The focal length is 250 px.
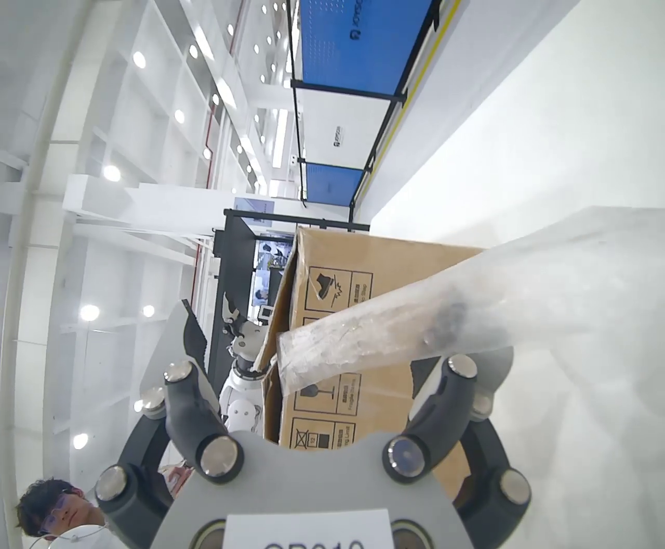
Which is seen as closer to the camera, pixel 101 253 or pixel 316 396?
pixel 316 396

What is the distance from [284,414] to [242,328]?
27.4cm

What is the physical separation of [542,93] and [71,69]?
4651mm

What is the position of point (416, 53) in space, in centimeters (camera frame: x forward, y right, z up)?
(146.1, 56.9, 138.5)

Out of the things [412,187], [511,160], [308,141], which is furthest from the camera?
[308,141]

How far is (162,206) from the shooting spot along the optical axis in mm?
3514

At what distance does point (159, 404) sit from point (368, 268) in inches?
5.43

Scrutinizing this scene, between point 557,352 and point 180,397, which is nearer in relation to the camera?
point 180,397

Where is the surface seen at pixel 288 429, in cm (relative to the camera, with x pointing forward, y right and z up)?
(18.2, -2.8, -11.4)

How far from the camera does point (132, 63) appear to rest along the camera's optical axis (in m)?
3.24

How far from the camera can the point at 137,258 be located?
4.32 m

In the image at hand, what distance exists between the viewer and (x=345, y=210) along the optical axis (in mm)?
3739

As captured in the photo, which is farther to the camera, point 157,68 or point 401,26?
point 157,68

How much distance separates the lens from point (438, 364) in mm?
79

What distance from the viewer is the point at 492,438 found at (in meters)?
0.07

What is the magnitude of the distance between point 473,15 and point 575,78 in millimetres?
1395

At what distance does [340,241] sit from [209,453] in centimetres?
14.3

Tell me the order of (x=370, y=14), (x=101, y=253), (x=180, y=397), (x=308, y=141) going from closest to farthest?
(x=180, y=397), (x=370, y=14), (x=308, y=141), (x=101, y=253)

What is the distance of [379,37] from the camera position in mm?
1426

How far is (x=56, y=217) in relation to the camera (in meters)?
2.77

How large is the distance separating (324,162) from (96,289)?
383.2cm

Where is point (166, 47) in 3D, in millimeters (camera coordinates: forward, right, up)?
(3779, -2652, 3771)

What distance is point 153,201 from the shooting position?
3.50m
